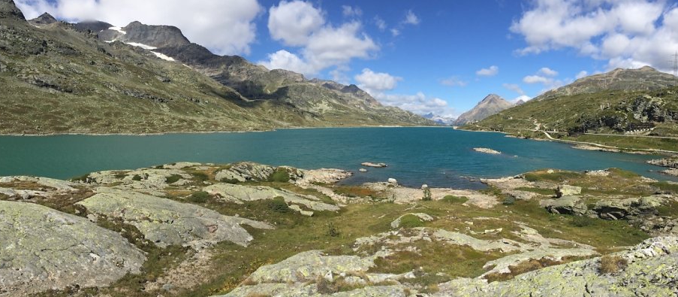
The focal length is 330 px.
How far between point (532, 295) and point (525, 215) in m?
47.4

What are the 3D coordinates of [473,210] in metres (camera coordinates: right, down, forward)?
(23.23, 10.84, 56.58)

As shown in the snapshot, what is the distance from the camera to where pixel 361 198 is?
70.9 meters

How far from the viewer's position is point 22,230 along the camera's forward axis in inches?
911

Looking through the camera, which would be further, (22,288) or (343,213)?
(343,213)

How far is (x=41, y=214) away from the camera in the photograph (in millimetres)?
25651

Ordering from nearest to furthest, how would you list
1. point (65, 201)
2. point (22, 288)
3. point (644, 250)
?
point (644, 250), point (22, 288), point (65, 201)

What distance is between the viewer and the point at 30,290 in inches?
776

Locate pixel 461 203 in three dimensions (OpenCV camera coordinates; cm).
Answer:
(2471, 1115, 6606)

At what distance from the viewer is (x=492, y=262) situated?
22819 millimetres

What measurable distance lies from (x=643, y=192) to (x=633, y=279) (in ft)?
245

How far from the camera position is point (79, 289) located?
69.7 feet

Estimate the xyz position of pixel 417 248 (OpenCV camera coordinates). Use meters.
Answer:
(6.89, 8.85, 28.90)

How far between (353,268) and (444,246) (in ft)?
31.7

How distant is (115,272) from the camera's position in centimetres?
2401

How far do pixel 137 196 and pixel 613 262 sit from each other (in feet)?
136

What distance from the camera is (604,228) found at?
45889 mm

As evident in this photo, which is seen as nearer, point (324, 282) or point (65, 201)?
point (324, 282)

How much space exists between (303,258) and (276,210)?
22.9 metres

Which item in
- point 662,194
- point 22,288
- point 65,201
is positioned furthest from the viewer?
point 662,194

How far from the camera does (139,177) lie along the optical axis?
58.9 m

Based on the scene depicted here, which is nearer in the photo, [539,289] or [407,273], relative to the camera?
[539,289]

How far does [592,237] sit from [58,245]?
54858 millimetres
